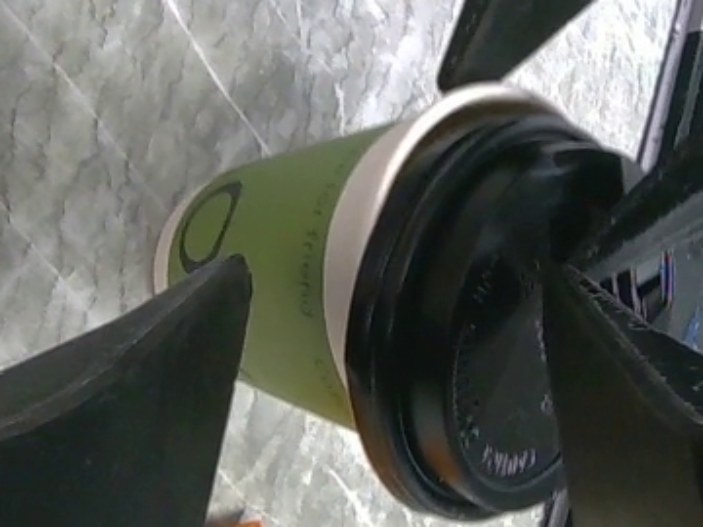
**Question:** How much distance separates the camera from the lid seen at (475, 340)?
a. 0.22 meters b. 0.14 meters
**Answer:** b.

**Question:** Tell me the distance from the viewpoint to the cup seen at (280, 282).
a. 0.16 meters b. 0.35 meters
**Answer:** a.

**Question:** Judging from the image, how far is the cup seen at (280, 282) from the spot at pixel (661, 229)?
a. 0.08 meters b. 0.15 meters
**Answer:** a.

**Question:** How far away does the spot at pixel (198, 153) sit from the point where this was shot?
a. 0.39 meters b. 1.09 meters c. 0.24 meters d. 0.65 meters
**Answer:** c.

